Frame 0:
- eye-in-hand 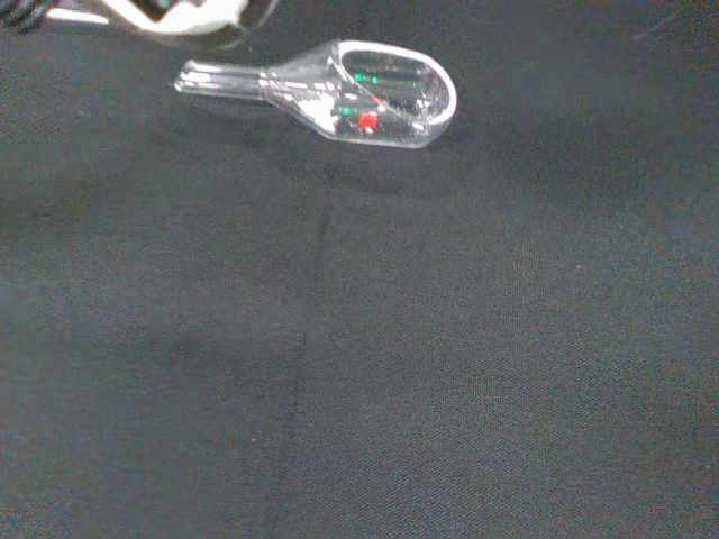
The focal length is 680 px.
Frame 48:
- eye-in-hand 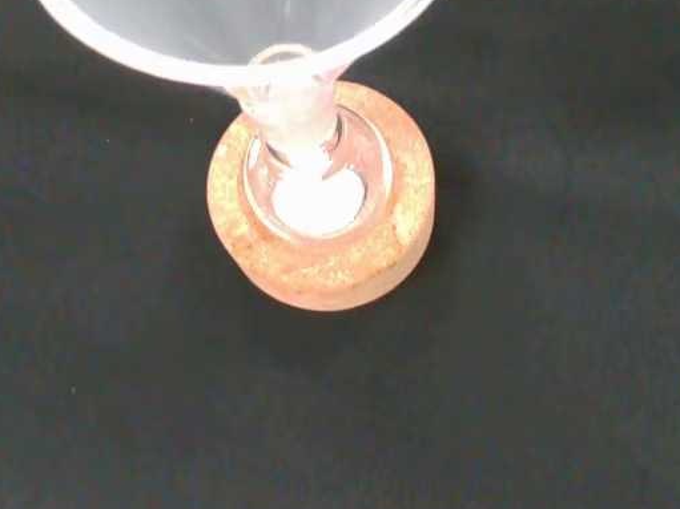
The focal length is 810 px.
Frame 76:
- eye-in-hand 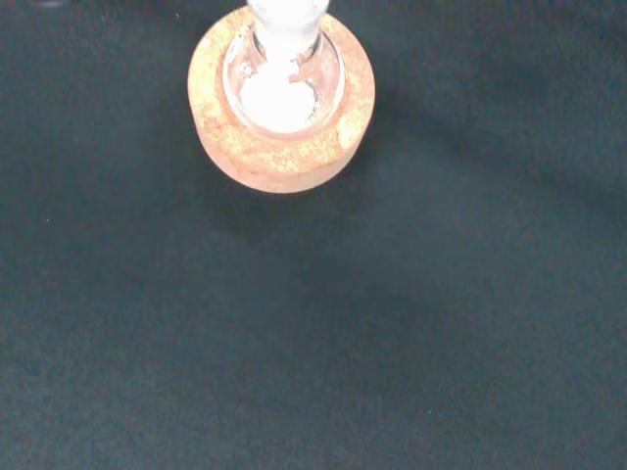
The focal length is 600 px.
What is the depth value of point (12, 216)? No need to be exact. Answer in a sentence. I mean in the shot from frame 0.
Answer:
It's 10 inches away.
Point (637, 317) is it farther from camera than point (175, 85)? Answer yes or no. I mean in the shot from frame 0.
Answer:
No.
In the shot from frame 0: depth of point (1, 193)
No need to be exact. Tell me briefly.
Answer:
10 inches or so.
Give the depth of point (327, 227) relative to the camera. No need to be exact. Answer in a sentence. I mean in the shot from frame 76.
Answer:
Its depth is about 11 inches.
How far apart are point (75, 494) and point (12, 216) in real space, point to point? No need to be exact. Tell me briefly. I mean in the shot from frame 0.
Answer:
Straight line: 4 inches.
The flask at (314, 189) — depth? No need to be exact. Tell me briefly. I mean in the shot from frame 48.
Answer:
10 inches, roughly.
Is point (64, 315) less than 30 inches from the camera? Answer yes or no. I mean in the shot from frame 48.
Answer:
Yes.
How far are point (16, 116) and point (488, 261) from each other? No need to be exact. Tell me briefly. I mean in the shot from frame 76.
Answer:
Best guess: 9 inches.
